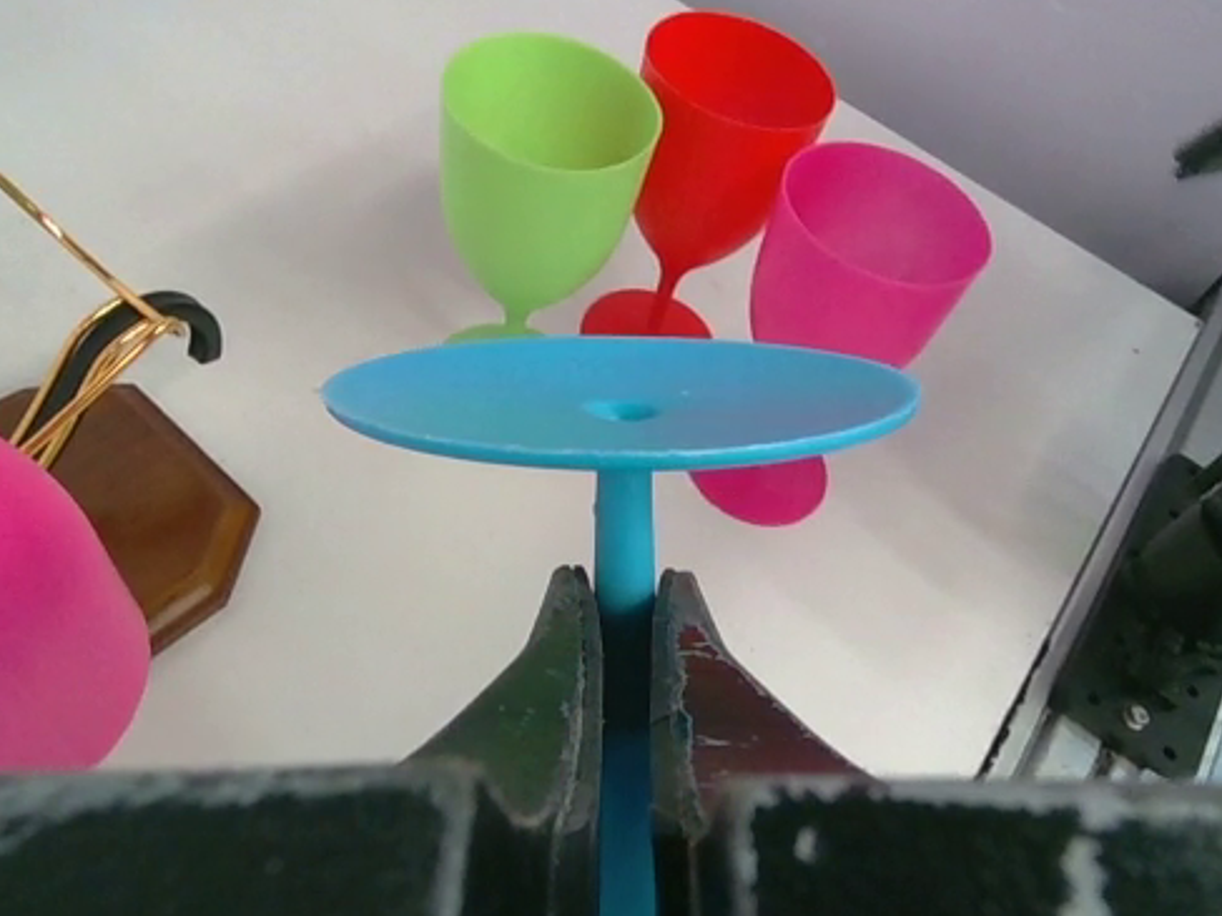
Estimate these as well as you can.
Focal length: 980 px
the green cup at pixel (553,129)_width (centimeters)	7.5
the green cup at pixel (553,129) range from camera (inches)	16.0
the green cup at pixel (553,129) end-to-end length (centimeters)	10.6
